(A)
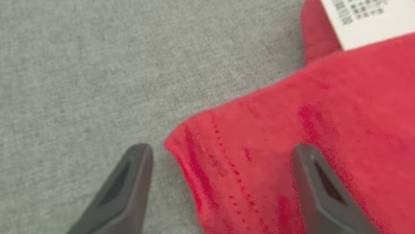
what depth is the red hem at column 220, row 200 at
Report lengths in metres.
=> 0.105 m
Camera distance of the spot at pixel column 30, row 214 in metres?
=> 0.112 m
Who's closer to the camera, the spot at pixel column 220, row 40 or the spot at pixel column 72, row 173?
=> the spot at pixel column 72, row 173
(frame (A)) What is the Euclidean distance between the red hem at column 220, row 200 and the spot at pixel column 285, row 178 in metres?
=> 0.020 m
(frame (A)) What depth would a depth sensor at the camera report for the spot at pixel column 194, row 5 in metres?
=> 0.165 m
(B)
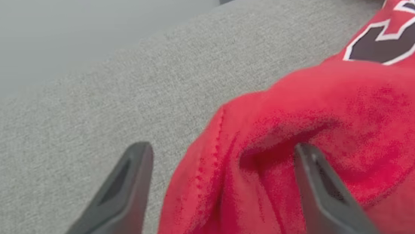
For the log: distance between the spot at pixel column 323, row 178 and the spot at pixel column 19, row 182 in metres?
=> 0.188 m
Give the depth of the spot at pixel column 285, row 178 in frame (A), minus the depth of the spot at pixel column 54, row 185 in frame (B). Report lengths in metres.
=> -0.104 m
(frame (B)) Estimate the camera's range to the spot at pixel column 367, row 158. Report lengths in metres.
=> 0.104 m
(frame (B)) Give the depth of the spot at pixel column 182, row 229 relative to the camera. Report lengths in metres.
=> 0.095 m
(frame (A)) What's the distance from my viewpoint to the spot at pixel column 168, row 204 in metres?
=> 0.112 m
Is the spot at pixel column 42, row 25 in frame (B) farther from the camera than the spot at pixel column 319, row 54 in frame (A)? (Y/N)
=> Y
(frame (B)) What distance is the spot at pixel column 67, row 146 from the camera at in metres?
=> 0.228 m
